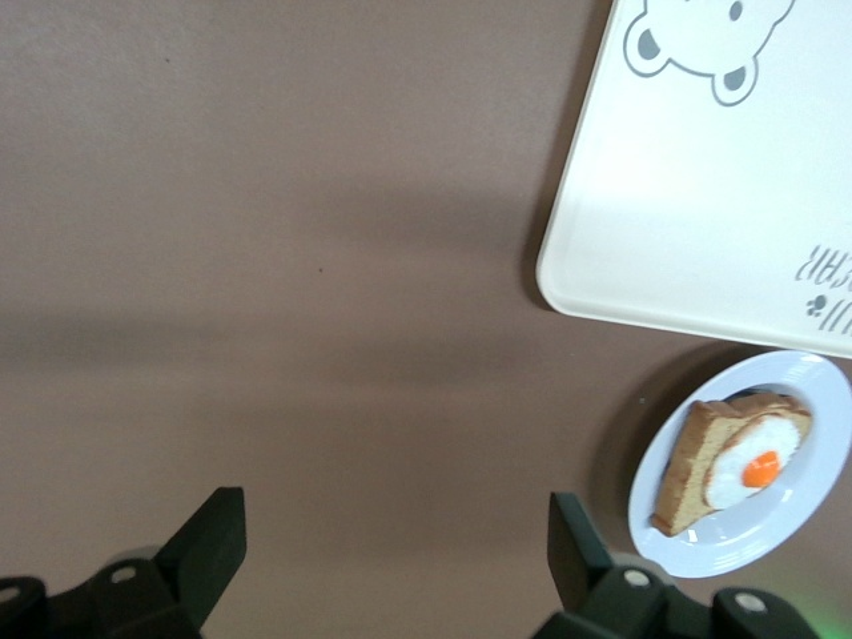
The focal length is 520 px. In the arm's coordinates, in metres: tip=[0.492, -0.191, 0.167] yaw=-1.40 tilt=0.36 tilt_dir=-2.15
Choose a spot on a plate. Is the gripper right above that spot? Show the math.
Plate: at (692, 531)
Spot straight below the gripper: (340, 339)
Gap right in the picture ≈ 0.287 m
Gap up in the picture ≈ -0.206 m
Picture right, in the arm's axes = (cos(yaw), sin(yaw)) = (cos(-1.40), sin(-1.40)) = (0.170, -0.985)
Picture up, in the arm's axes = (-sin(yaw), cos(yaw)) = (0.985, 0.170)
Move = gap right × picture right + gap up × picture up = 0.287 × (0.170, -0.985) + (-0.206) × (0.985, 0.170) = (-0.154, -0.318) m
Target = tip + move = (0.492, -0.191) + (-0.154, -0.318) = (0.338, -0.509) m
Distance to move = √((-0.154)² + (-0.318)²) = 0.353 m
Lined up (within 0.02 m)? 0.353 ≥ 0.02, so no
